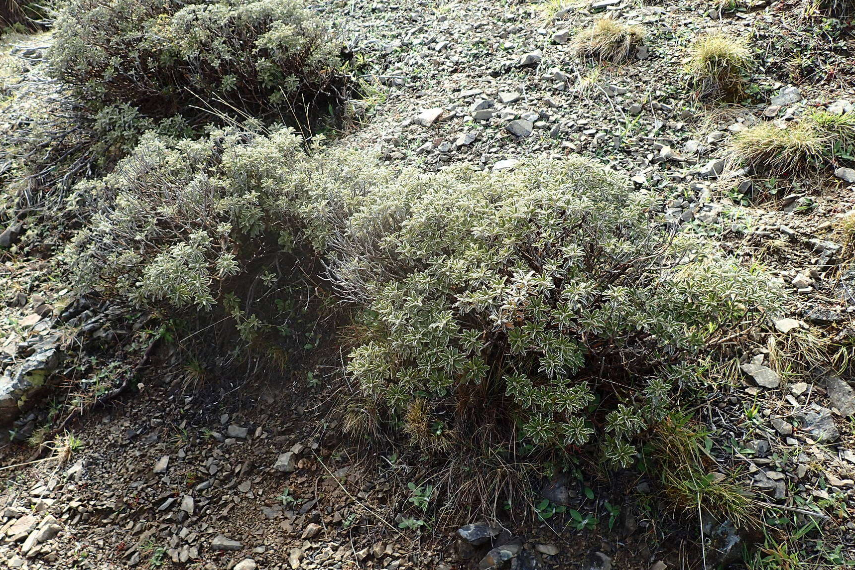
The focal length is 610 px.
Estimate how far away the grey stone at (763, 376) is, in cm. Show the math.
Endpoints: (740, 367), (780, 381)
Actual size ≈ 18.9 cm
Size in pixels = √((780 − 740)² + (381 − 367)²) = 42 px
Depth = focal length × actual size ÷ size in pixels = 610 × 18.9 ÷ 42 = 274.5 cm
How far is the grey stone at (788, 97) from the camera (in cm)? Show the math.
Endpoints: (769, 104), (801, 92)
Actual size ≈ 20.1 cm
Size in pixels = √((801 − 769)² + (104 − 92)²) = 34 px
Depth = focal length × actual size ÷ size in pixels = 610 × 20.1 ÷ 34 = 360.6 cm
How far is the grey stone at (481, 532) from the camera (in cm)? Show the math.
Endpoints: (460, 537), (501, 528)
Actual size ≈ 17.6 cm
Size in pixels = √((501 − 460)² + (537 − 528)²) = 42 px
Depth = focal length × actual size ÷ size in pixels = 610 × 17.6 ÷ 42 = 255.6 cm
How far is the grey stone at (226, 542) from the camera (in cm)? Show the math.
Endpoints: (209, 546), (243, 546)
Actual size ≈ 15.9 cm
Size in pixels = 243 − 209 = 34 px
Depth = focal length × actual size ÷ size in pixels = 610 × 15.9 ÷ 34 = 285.3 cm
